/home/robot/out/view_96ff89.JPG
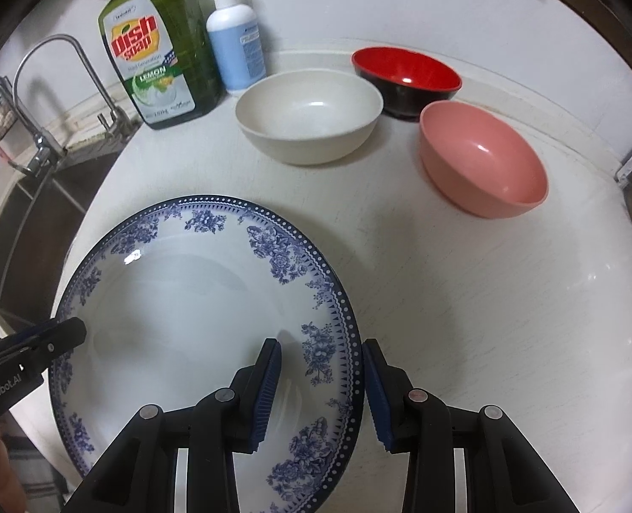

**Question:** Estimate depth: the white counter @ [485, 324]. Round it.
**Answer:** 0.16 m

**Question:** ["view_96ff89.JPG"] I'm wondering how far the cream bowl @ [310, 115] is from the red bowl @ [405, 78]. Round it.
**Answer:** 0.14 m

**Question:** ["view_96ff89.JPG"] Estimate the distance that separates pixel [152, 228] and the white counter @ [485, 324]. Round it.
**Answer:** 0.25 m

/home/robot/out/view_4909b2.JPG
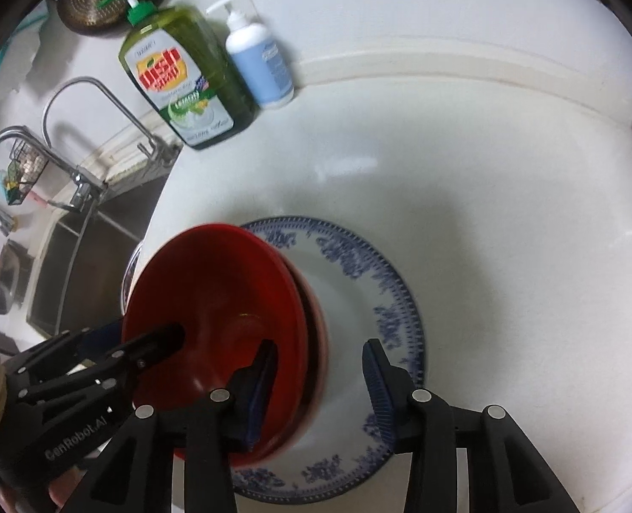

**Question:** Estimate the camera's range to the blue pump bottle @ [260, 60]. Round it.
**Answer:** 0.25 m

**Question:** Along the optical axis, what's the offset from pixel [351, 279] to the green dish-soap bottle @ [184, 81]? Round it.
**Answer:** 0.05 m

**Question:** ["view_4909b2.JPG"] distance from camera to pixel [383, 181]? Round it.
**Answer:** 0.23 m

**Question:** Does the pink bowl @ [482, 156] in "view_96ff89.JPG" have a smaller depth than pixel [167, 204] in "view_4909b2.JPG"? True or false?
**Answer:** true

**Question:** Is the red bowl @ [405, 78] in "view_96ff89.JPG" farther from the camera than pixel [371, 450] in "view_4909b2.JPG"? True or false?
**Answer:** true

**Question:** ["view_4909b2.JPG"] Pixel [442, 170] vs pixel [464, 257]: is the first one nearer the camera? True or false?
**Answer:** false

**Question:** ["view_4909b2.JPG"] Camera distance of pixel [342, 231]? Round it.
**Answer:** 0.19 m

